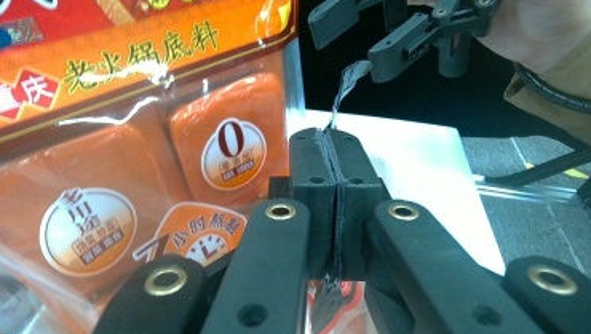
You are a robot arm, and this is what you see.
> Estimate, in the real 3D scene, the distance from point x=326, y=186 to the orange pouch at x=120, y=133. Measure in centimeters. Roughly is fine.
9
> Is it point x=326, y=186 or the orange pouch at x=120, y=133 that's farther from the camera?
orange pouch at x=120, y=133
> Between point x=556, y=174 and point x=245, y=184, which is at greater depth?
point x=556, y=174
> What depth would a depth sensor at the camera report for point x=425, y=139? Measure in centimeters. Roughly is fine.
38
> How far away does point x=176, y=34 sit from the point where this was shot? Measure in centimeters. Roughly is fine.
14
> What distance separates point x=425, y=139 from point x=176, y=34? Measure in centimeters. Roughly is fine.
31
